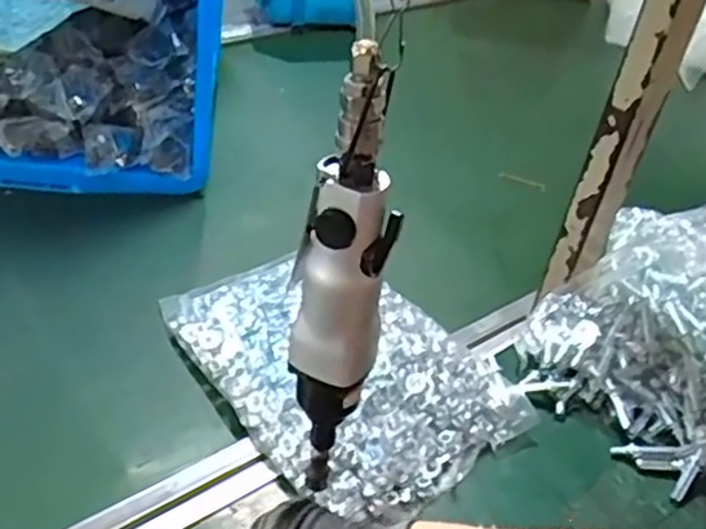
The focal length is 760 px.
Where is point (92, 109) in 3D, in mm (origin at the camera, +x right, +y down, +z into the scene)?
(-271, -162, 792)

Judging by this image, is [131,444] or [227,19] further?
[227,19]

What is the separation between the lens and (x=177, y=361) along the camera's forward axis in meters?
0.641

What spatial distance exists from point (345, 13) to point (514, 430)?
0.779 meters

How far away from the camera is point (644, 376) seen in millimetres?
641

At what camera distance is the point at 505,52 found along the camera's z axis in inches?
49.03

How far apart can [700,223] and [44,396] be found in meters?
0.618

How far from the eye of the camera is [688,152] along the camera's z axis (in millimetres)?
1271

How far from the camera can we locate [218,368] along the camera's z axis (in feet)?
2.006

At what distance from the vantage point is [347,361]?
0.441m

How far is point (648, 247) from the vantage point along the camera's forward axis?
71.7 cm

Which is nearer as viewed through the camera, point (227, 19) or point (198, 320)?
point (198, 320)

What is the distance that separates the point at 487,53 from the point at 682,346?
74.4 cm

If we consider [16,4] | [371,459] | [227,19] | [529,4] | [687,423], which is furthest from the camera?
[529,4]

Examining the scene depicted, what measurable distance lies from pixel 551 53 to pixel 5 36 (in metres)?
0.809

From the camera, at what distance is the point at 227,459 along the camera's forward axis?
22.11 inches

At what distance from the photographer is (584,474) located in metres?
0.609

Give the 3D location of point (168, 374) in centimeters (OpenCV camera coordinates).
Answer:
(-15.3, 9.1, 63.1)

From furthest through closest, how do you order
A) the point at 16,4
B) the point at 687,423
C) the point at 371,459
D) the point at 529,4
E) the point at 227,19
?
the point at 529,4 > the point at 227,19 > the point at 16,4 > the point at 687,423 > the point at 371,459

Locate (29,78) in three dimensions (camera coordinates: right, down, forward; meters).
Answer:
(-0.336, -0.193, 0.788)

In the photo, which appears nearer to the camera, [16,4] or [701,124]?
[16,4]

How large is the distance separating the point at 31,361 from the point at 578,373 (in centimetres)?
44.8

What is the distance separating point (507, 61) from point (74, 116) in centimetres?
73.0
